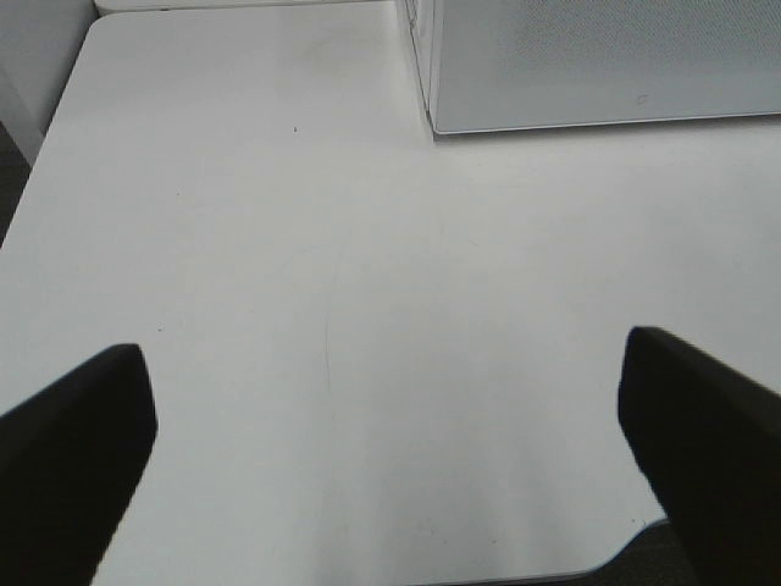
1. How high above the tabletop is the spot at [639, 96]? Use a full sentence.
Relative to the tabletop, the height of the spot at [639, 96] is 39 millimeters.
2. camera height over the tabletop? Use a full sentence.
The camera is 354 millimeters above the tabletop.
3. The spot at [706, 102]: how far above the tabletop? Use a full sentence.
Measured up from the tabletop, the spot at [706, 102] is at 28 millimeters.
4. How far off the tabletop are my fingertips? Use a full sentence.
To bring its tips level with the tabletop, the hand must descend 240 millimeters.
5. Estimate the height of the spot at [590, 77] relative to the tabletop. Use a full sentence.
Relative to the tabletop, the height of the spot at [590, 77] is 61 millimeters.
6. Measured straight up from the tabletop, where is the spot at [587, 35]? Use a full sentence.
Measured up from the tabletop, the spot at [587, 35] is at 99 millimeters.
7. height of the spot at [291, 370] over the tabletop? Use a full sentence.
Relative to the tabletop, the height of the spot at [291, 370] is 0 millimeters.
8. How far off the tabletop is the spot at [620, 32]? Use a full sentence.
The spot at [620, 32] is 100 millimeters above the tabletop.
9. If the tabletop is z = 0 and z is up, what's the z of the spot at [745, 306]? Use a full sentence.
The spot at [745, 306] is 0 millimeters above the tabletop.
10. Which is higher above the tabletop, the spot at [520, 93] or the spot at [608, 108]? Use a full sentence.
Of the spot at [520, 93] and the spot at [608, 108], the spot at [520, 93] is higher.
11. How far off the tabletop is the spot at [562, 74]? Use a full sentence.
Relative to the tabletop, the height of the spot at [562, 74] is 66 millimeters.
